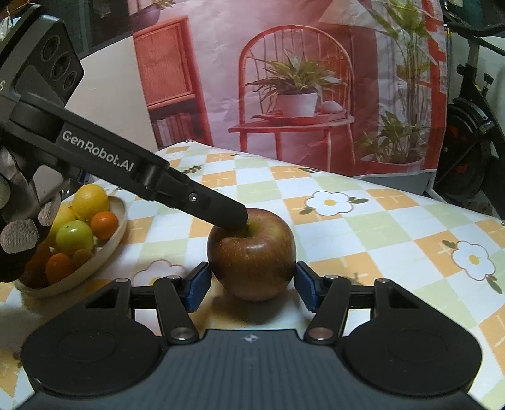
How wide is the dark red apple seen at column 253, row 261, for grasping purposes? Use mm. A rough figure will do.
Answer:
Approx. 51 mm
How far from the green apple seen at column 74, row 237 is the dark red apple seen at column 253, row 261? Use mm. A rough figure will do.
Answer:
Approx. 201 mm
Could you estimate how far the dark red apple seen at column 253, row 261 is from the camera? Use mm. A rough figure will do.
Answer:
Approx. 122 mm
